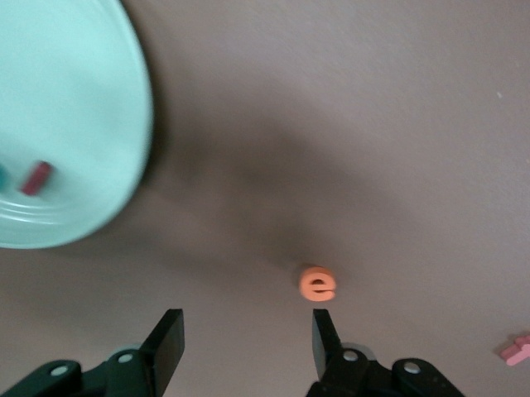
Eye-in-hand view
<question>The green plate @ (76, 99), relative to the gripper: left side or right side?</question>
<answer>left</answer>
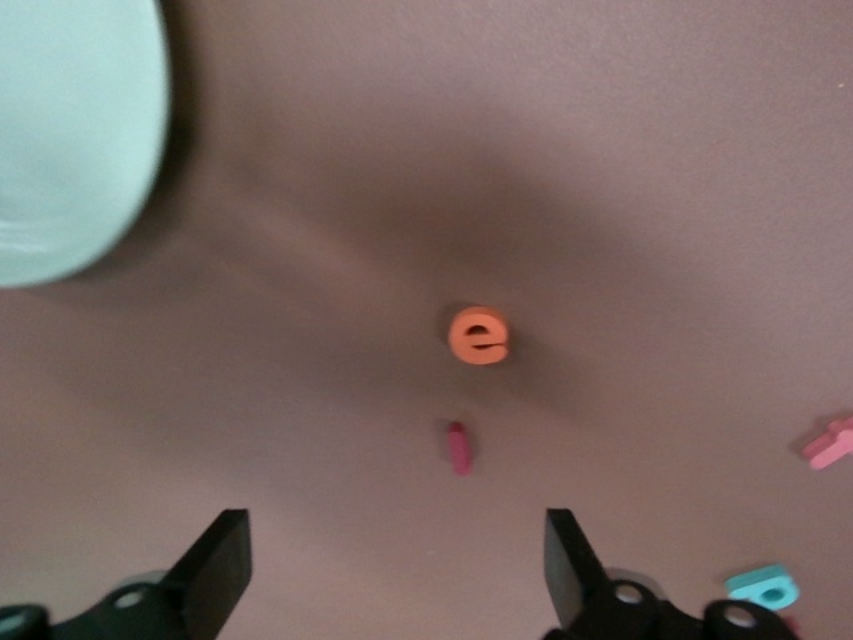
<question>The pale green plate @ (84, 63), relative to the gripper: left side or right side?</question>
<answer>left</answer>
